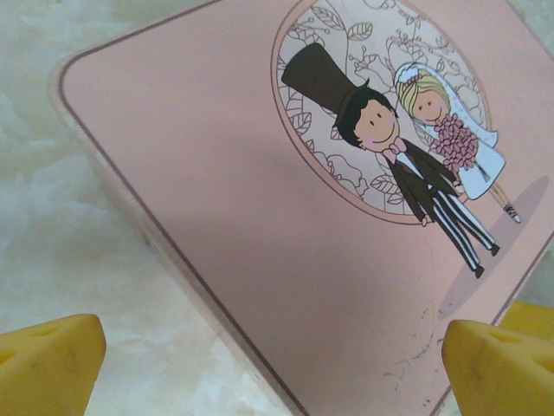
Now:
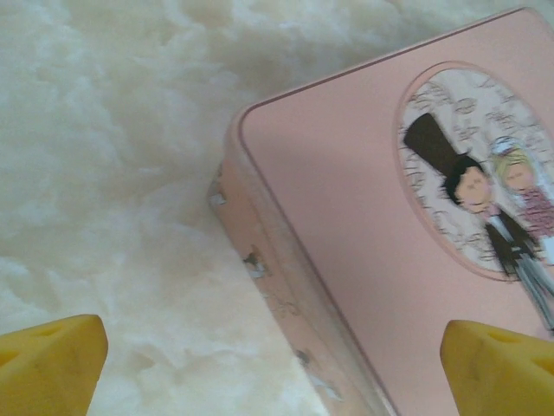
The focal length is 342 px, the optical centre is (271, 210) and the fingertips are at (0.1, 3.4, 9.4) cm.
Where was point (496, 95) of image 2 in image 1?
[398, 16]
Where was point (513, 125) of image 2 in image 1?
[420, 48]
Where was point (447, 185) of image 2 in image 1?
[340, 125]
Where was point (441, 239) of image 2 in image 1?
[339, 187]
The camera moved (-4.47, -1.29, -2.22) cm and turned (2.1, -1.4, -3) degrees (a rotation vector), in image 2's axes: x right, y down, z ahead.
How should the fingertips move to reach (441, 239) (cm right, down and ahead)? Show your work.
Same point in image 1: (339, 187)
Lens distortion: small
Without the rotation = (339, 187) rotated by (-2.1, 1.4, 3) degrees = (348, 203)
Parallax in x = 348 − 441 = -93 px
Pixels from centre = 348 − 271 = 77 px
Depth = (focal length × move right − pixels from centre × move ahead) / parallax = (342 × (-4.47) − 77 × (-2.22)) / (-93) = (-1528.74 − (-170.94)) / (-93) = -1357.8 / (-93) = 14.6 cm
Right of the camera = (x − centre x) × depth / focal length = (441 − 271) × 14.6 / 342 = 7.3 cm
Down from the camera = (y − centre y) × depth / focal length = (239 − 210) × 14.6 / 342 = 1.2 cm
From the fingertips = (right, down, depth) − fingertips = (7.3, 1.2, 14.6) − (0.1, 3.4, 9.4) = (7.2, -2.2, 5.2) cm
Between the fingers? no
